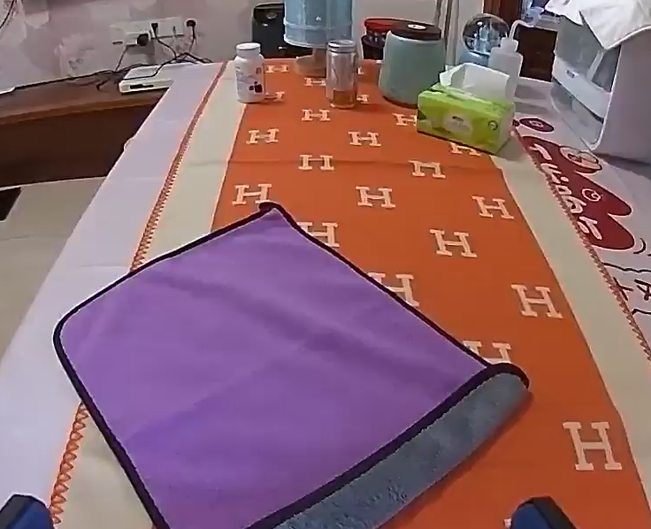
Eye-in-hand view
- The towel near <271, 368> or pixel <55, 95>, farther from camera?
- pixel <55, 95>
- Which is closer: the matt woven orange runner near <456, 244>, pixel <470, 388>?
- pixel <470, 388>
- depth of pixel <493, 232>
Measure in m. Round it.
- 0.61 m
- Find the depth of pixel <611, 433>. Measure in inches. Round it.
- 15 in
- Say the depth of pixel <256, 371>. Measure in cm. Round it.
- 43 cm
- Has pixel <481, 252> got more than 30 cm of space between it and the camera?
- yep
